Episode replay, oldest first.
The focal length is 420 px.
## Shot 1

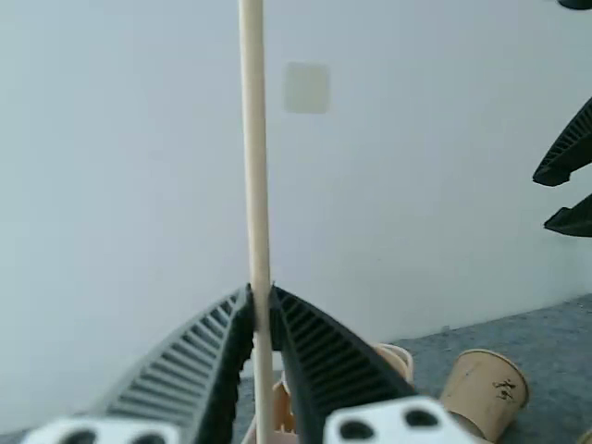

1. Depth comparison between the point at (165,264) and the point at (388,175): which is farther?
My answer is the point at (388,175).
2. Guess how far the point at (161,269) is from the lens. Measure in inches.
It's roughly 18.7 inches from the lens.
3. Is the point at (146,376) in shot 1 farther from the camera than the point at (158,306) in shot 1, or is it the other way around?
The point at (158,306) in shot 1, by depth.
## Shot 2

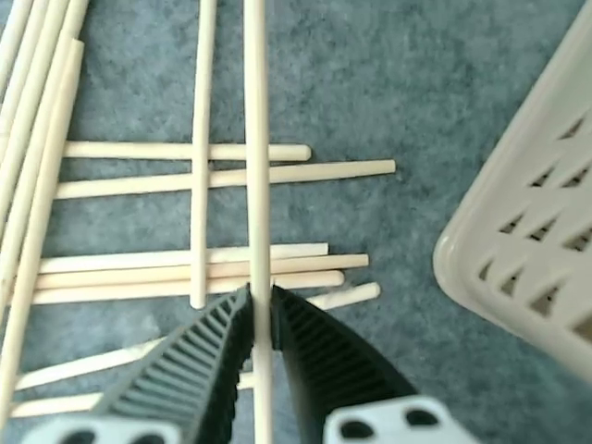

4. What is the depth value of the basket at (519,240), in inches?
That's 4.4 inches.
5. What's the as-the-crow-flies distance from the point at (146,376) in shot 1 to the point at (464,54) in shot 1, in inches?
Looks like 23.0 inches.
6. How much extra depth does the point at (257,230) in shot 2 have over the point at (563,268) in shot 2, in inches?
Just about 1.3 inches.
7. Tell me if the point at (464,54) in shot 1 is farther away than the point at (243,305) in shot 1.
yep
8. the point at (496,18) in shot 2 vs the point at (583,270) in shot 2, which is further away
The point at (496,18) in shot 2 is further.
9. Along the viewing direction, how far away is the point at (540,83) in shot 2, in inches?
It's about 5.8 inches away.
